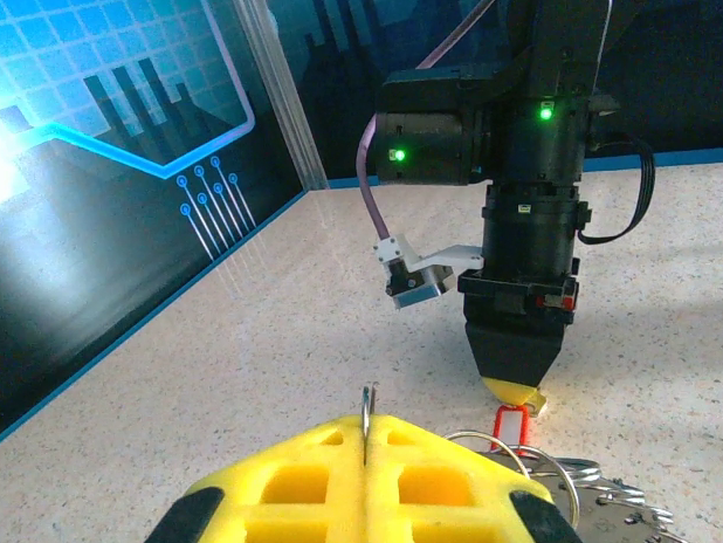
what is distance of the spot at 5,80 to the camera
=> Looks like 0.50 m.
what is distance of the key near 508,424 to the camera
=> Looks like 0.31 m.
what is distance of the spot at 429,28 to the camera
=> Looks like 0.66 m.
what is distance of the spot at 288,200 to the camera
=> Looks like 0.88 m.
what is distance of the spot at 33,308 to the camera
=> Looks like 0.53 m.
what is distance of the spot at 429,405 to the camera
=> Looks like 0.35 m.
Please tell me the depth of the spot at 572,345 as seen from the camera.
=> Roughly 0.36 m from the viewpoint.
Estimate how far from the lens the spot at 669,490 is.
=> The spot at 669,490 sits about 0.25 m away.
